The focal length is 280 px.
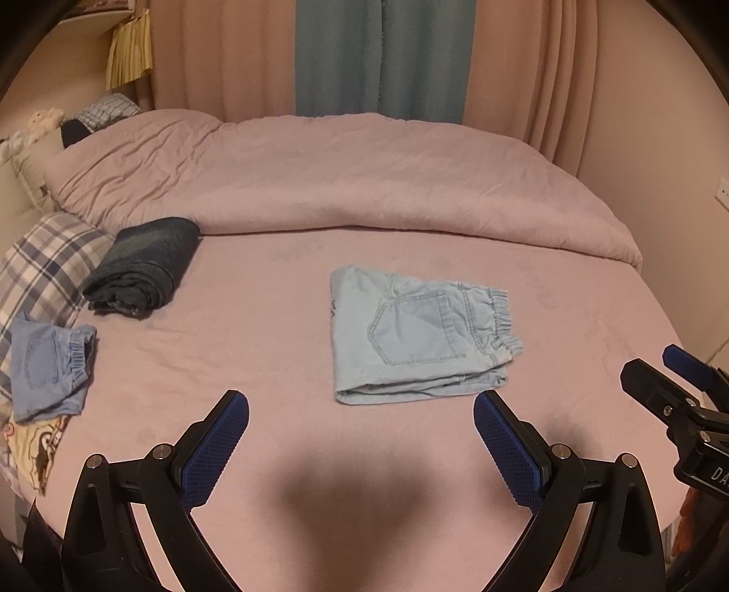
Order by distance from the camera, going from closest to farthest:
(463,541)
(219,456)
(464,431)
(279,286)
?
(219,456) < (463,541) < (464,431) < (279,286)

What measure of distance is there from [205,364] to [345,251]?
0.953ft

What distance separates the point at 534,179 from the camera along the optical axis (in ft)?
2.056

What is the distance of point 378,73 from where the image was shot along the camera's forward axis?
2.836ft

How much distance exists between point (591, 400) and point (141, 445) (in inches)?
23.34

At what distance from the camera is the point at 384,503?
0.226 meters

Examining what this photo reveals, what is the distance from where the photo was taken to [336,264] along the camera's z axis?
0.453 m

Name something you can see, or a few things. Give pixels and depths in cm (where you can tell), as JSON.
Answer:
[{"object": "bunched pink duvet", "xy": [356, 182], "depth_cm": 51.2}, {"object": "rolled dark denim garment", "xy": [144, 267], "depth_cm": 34.4}, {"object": "plaid pillow", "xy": [43, 269]}, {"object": "pink bed sheet", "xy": [255, 364], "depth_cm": 32.6}, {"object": "folded blue garment", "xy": [48, 364]}]

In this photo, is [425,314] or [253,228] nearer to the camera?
[425,314]

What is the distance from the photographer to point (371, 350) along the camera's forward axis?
303 millimetres

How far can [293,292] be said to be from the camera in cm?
40.8

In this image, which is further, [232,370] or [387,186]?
[387,186]

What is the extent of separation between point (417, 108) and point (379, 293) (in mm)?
1093

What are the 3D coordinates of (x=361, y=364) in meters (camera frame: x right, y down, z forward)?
(0.001, 0.058, 0.296)

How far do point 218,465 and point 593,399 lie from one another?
0.440 metres

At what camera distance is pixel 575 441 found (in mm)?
247

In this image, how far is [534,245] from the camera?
52.8 cm

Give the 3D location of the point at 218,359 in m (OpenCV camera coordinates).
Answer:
(-0.181, 0.064, 0.324)
